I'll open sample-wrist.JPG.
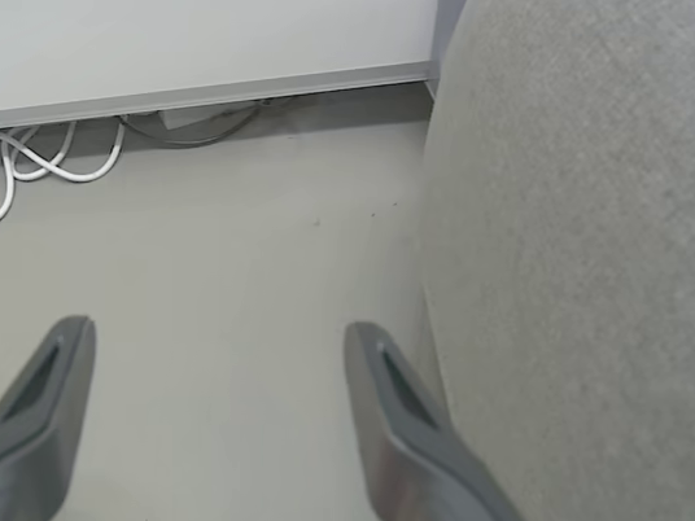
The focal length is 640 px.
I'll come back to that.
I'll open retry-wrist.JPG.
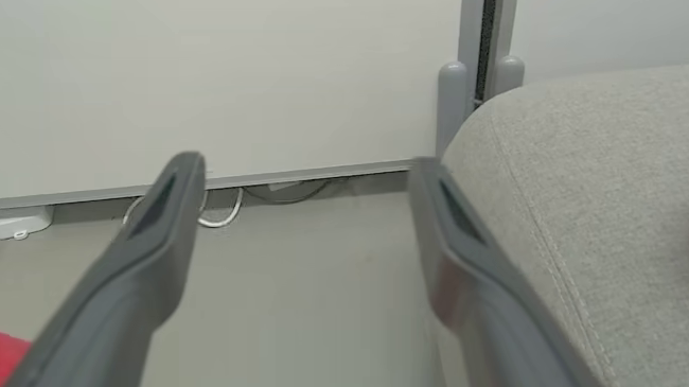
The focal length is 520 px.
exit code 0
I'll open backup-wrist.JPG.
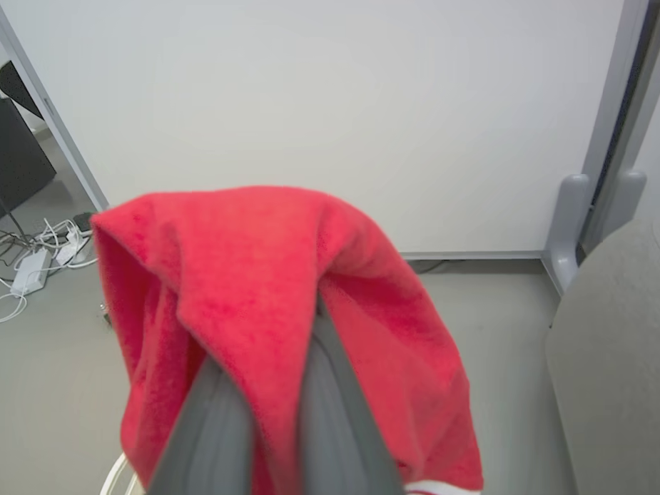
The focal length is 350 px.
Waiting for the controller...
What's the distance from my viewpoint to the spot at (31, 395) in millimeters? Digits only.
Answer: 666
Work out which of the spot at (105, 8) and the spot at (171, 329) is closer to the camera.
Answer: spot at (171, 329)
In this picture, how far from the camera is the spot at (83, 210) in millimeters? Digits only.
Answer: 1396
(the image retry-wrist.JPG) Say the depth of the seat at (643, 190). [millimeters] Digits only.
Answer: 318
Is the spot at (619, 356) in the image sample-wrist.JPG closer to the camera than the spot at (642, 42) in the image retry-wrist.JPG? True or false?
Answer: True.
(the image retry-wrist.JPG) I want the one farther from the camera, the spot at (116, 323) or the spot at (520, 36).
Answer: spot at (520, 36)
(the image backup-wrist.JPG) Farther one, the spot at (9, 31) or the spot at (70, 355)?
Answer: spot at (70, 355)
